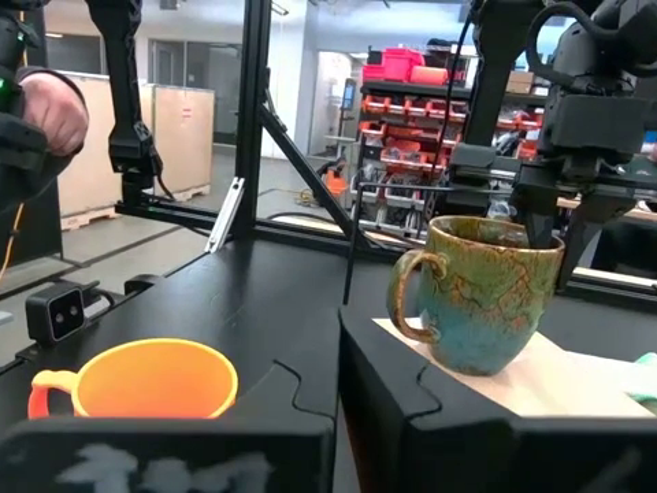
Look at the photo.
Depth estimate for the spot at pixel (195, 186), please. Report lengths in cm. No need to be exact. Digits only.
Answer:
380
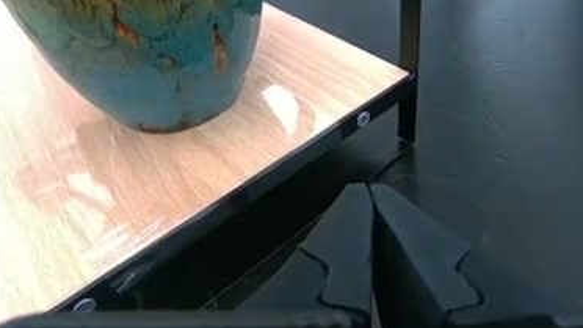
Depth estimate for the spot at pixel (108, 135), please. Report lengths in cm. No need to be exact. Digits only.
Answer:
23
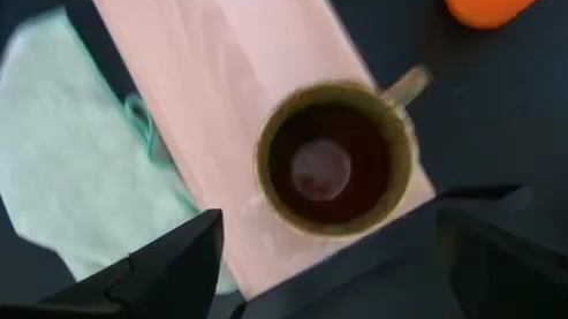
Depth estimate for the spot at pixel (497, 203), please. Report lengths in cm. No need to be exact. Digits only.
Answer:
38
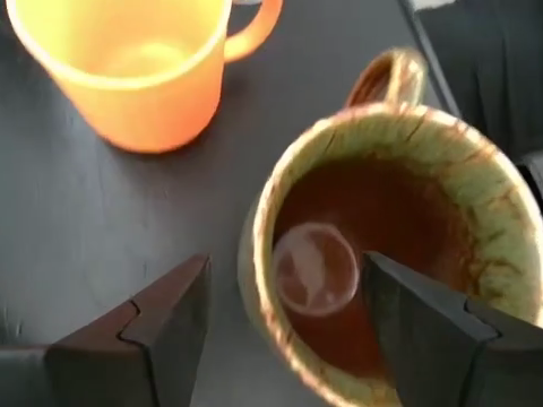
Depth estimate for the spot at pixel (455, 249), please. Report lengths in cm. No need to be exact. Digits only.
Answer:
16
